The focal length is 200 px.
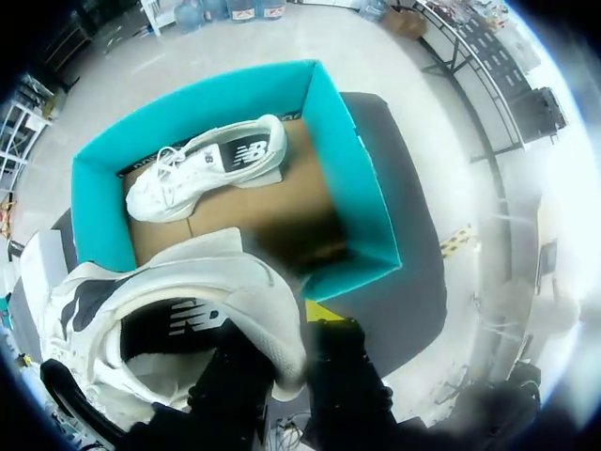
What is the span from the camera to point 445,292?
1.279ft

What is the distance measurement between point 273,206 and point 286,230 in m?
0.047

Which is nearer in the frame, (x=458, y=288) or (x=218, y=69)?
(x=218, y=69)

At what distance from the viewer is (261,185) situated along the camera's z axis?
0.330 metres

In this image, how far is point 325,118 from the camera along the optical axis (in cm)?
25.2

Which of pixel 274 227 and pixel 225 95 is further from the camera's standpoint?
pixel 274 227

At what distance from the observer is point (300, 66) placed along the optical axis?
200 mm

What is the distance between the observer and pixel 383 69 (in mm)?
1268

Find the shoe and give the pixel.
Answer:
(187,301)

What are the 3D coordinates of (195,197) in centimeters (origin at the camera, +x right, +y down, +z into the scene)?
(-14.8, -4.4, 27.1)

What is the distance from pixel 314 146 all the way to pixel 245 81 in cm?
17.3

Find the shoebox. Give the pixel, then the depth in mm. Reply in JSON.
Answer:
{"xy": [347, 121], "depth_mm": 201}

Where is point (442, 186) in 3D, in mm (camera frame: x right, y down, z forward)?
(1244, -337, 1296)

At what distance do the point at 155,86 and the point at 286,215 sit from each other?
1745 mm

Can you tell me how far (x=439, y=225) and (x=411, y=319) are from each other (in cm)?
128.8

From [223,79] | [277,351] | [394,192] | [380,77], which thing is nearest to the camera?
[277,351]

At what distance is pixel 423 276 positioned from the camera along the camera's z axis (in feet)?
1.239

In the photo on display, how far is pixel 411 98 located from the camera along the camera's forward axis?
129.2cm

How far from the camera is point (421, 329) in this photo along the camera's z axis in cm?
37.9
